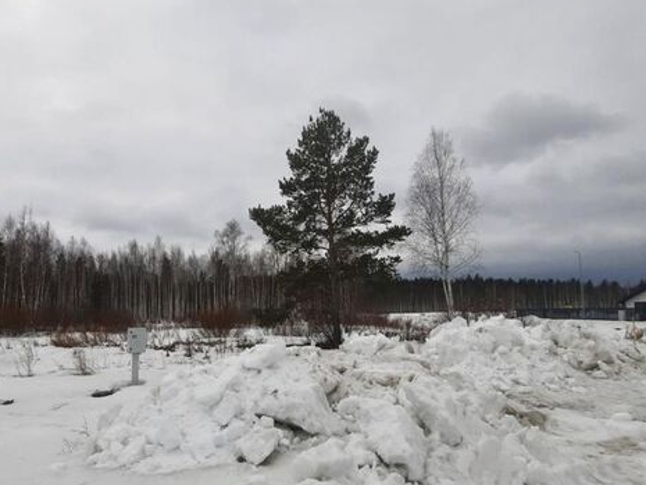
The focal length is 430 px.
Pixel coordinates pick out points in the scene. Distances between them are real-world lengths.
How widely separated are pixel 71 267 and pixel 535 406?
4653 centimetres

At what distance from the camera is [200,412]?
3.91 metres

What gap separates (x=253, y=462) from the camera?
3.38 m

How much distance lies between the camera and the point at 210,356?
10725mm

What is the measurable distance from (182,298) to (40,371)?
4138 centimetres

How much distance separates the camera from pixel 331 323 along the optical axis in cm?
1485

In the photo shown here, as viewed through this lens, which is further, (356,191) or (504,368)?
(356,191)

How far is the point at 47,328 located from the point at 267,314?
35.4 ft

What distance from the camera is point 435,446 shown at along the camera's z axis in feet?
12.4

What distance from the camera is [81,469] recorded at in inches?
129

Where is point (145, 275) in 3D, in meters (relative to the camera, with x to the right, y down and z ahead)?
(-20.97, 3.94, 49.25)

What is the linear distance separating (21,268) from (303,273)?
26600 millimetres

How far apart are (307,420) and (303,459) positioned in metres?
0.71

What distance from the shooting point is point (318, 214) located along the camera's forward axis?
1599 centimetres

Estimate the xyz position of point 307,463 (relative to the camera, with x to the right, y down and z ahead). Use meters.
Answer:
(-0.12, 1.61, 3.09)

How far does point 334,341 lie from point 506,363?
6075mm

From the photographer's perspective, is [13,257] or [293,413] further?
[13,257]

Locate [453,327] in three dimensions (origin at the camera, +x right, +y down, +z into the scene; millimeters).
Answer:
(3699, 2445, 12706)

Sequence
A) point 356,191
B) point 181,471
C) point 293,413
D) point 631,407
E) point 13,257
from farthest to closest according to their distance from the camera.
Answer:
point 13,257, point 356,191, point 631,407, point 293,413, point 181,471

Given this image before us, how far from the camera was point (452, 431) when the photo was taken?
3.97 meters

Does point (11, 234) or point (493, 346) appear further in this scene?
point (11, 234)

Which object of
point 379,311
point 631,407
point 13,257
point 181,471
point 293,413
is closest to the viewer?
point 181,471

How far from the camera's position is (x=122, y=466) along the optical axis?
3.32 meters
